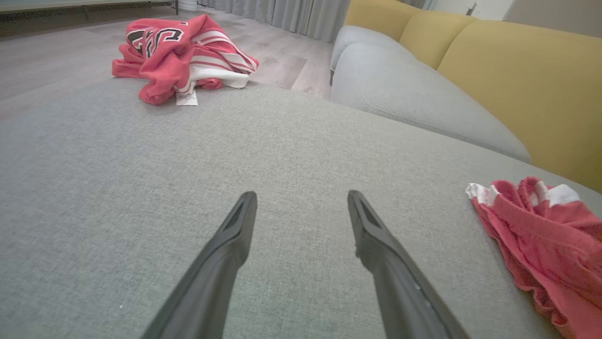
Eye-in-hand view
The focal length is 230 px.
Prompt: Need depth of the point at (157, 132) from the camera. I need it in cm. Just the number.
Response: 23.8

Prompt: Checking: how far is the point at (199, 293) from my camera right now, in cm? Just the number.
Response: 6.1

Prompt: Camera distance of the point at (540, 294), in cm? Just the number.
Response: 17.2

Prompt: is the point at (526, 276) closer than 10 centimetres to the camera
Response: no

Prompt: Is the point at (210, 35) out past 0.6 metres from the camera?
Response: no

